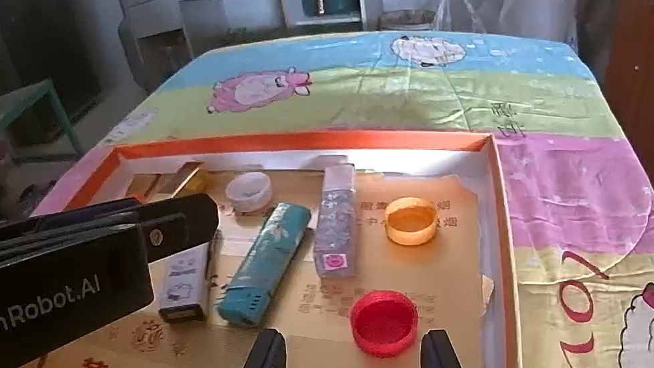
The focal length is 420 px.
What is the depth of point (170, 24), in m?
1.591
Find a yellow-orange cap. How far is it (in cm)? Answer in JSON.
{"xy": [413, 222], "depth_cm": 23.2}
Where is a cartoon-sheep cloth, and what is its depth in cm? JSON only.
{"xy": [599, 210], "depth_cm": 23.7}
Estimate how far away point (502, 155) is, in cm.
28.7
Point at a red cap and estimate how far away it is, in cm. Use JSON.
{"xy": [384, 324], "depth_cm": 18.8}
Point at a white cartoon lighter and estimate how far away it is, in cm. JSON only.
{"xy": [183, 287], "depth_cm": 20.4}
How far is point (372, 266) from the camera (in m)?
0.220
